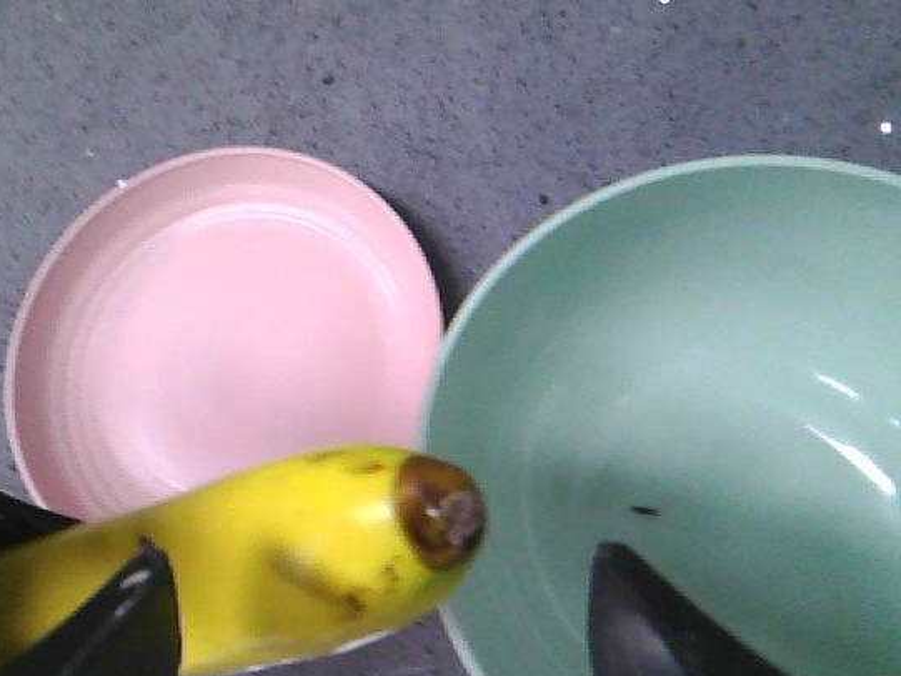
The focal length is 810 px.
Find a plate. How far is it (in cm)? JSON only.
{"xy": [232, 315], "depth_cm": 37.3}
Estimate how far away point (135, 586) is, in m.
0.101
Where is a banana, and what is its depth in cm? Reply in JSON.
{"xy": [310, 553], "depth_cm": 13.7}
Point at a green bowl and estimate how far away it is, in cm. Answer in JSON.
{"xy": [670, 375], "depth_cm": 30.9}
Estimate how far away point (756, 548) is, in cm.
29.3
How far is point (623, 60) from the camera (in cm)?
38.0
